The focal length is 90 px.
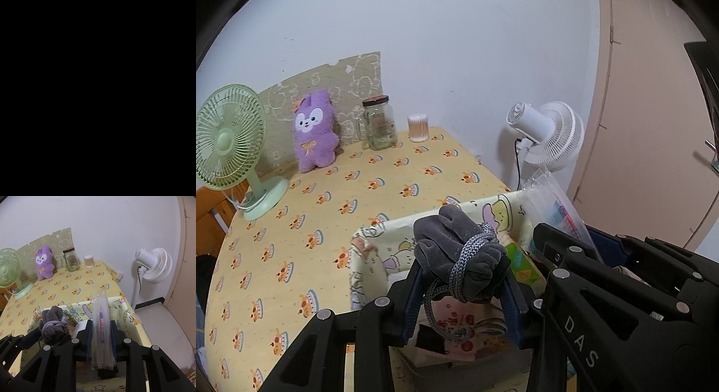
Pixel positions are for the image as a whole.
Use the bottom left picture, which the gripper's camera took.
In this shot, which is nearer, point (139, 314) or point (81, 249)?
point (81, 249)

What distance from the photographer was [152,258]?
1.671 feet

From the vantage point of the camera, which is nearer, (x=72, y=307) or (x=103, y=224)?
(x=72, y=307)

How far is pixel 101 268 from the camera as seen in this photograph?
51.8 cm

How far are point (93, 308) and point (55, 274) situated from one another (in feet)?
1.745

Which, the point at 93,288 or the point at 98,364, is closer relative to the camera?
the point at 98,364

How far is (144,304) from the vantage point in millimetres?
1111

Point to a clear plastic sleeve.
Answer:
[101, 310]

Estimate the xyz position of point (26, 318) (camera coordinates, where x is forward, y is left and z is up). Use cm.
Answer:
(28.9, 29.7, -9.4)

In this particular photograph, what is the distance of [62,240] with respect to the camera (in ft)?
1.692

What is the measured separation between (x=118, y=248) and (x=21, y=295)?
28.74 inches

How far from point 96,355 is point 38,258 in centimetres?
62.1

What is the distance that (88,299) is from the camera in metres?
0.324

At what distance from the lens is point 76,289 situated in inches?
15.11

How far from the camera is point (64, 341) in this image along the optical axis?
0.104 meters

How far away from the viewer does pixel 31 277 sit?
1.965ft

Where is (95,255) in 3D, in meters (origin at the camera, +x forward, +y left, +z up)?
(0.632, 0.017, 0.276)

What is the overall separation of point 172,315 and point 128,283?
2.715 feet

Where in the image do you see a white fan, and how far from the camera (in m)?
(154, 265), 0.524 m
